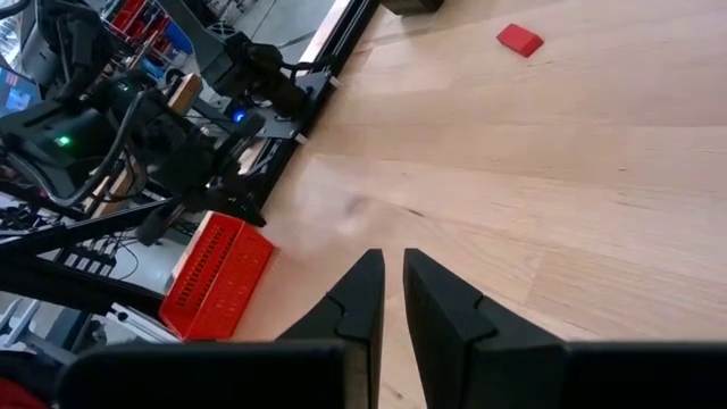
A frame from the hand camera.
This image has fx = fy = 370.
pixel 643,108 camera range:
24.9 centimeters
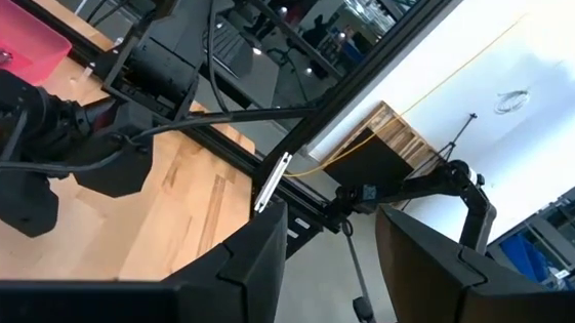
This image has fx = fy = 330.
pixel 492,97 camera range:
313.7 centimeters
